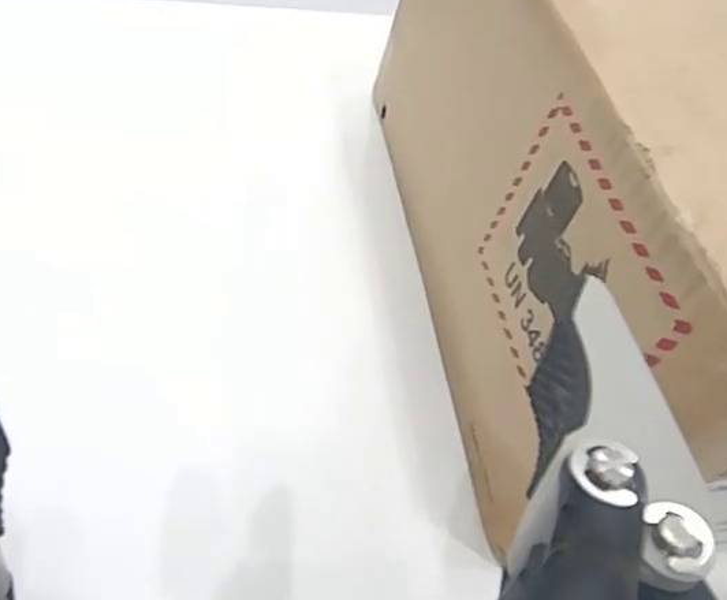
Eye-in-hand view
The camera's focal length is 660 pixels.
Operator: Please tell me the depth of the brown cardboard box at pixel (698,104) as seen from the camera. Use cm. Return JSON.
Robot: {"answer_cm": 20.4}
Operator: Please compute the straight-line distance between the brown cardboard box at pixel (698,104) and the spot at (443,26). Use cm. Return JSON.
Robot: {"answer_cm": 14.5}
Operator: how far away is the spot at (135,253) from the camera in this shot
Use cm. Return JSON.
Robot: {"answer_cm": 33.4}
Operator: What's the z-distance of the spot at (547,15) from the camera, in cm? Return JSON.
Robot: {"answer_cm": 23.2}
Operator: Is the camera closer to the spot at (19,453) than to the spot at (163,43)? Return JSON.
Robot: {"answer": true}
